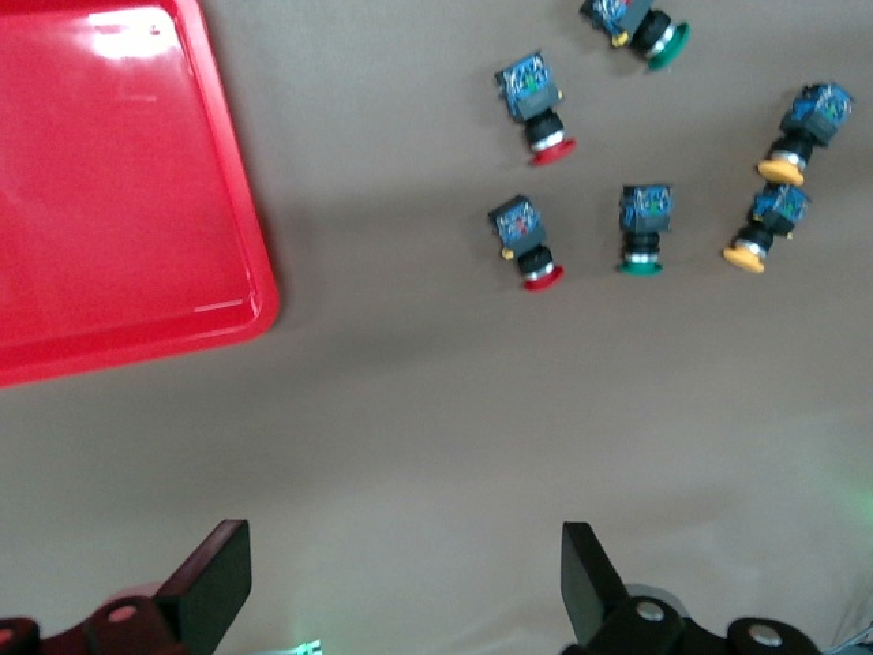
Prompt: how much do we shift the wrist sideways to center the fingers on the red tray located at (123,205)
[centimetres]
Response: left by 22.8 centimeters

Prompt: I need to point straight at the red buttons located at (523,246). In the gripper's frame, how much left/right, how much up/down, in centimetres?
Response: right by 7.8 centimeters and up by 11.0 centimeters

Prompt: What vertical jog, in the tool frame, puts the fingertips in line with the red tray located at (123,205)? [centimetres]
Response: up by 13.8 centimeters

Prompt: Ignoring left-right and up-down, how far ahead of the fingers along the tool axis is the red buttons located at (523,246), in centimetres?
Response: approximately 28.7 centimeters

